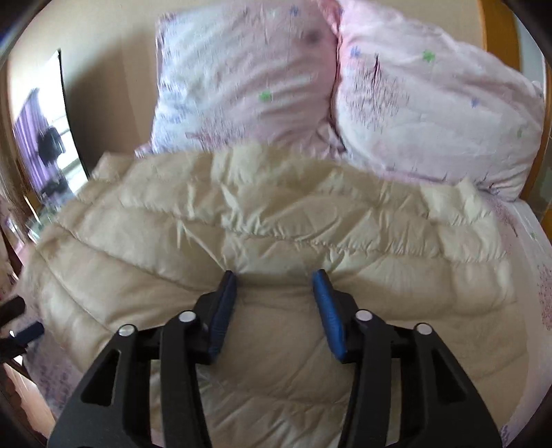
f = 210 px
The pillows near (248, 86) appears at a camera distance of 0.310m.
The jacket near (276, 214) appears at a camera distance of 0.135m.
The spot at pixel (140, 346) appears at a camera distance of 0.057m.
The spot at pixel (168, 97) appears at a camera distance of 0.350m.
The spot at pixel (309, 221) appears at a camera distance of 0.133m.
